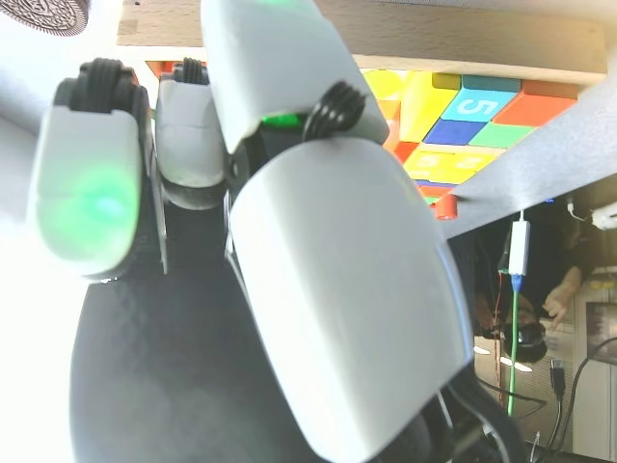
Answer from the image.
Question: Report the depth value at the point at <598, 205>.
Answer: ~31.3 inches

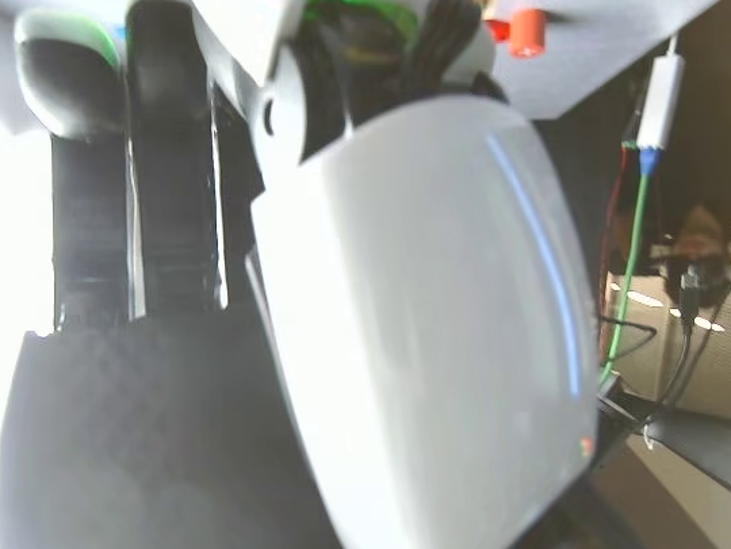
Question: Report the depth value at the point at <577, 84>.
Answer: ~21.0 inches

